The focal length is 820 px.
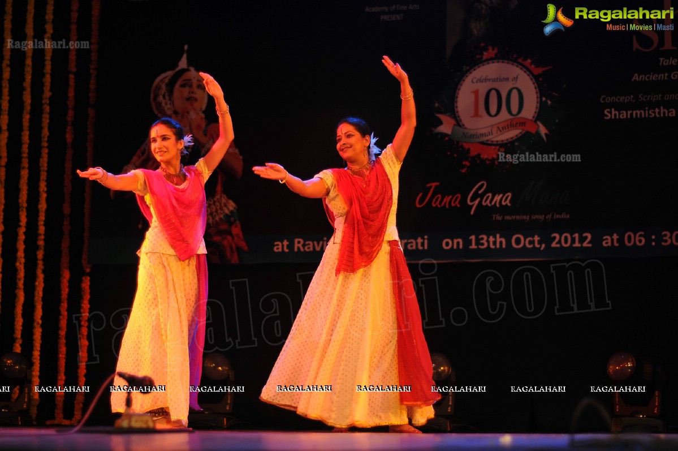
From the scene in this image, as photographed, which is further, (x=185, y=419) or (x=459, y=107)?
(x=459, y=107)

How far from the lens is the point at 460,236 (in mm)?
5145

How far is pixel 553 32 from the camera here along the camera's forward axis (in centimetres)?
519

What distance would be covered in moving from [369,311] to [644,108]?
2.34 metres

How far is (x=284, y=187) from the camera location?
5.43 m

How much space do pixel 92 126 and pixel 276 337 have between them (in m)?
1.91

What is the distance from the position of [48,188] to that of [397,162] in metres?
2.79

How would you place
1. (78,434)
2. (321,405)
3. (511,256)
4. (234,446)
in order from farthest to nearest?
1. (511,256)
2. (321,405)
3. (78,434)
4. (234,446)

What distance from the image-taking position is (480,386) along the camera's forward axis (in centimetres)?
523

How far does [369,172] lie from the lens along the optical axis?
4152 millimetres

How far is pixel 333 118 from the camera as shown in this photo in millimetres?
5367

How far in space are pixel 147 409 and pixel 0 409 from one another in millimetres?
1444

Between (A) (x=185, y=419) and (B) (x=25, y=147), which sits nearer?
(A) (x=185, y=419)

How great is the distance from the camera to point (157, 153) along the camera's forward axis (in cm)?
419

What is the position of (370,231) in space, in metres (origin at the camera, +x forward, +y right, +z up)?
(4.02, 0.15, -0.03)

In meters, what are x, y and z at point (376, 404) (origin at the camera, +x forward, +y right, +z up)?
(3.86, 0.18, -0.84)

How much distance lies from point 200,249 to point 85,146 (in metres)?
1.97

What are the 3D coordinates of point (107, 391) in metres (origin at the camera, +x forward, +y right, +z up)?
(5.65, -1.60, -1.15)

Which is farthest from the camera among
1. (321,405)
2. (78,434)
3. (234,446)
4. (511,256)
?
(511,256)

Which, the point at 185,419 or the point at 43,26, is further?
the point at 43,26

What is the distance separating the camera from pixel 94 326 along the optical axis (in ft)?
18.6

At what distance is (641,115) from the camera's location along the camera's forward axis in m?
5.04

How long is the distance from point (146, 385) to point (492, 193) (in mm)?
2707
